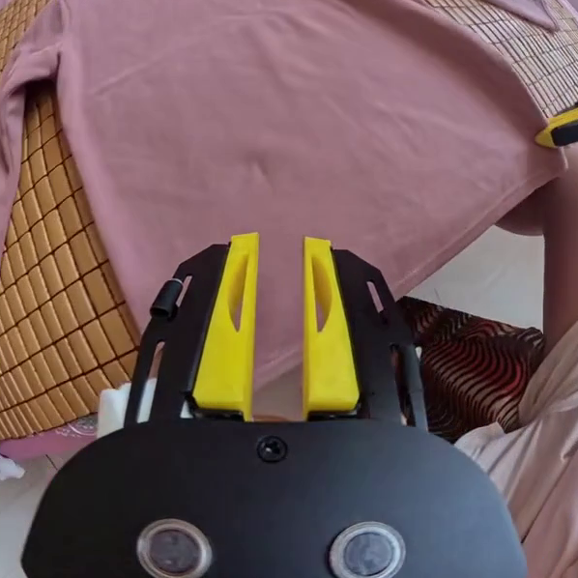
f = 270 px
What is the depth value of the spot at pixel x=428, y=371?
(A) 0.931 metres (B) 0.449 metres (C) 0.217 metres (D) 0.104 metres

B

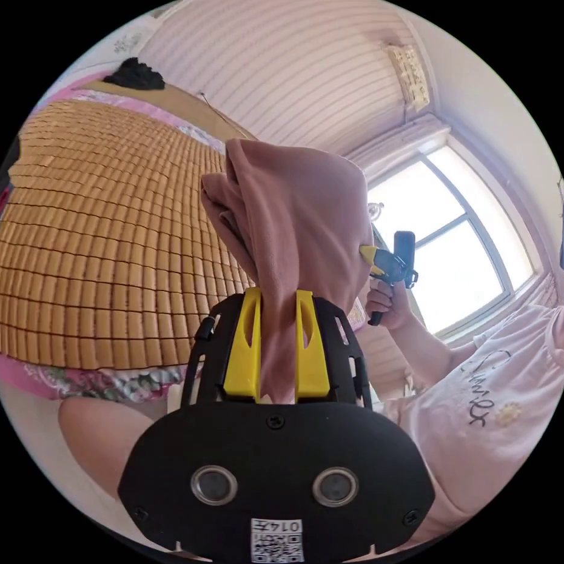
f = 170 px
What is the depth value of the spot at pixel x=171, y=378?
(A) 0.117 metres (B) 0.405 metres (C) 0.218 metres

C

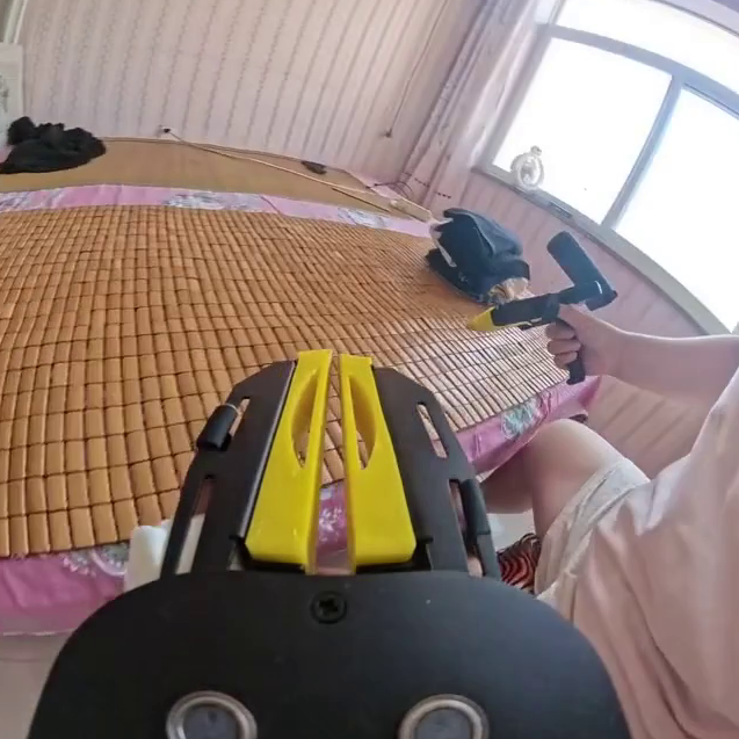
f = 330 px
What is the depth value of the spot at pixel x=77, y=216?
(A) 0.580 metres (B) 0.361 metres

A

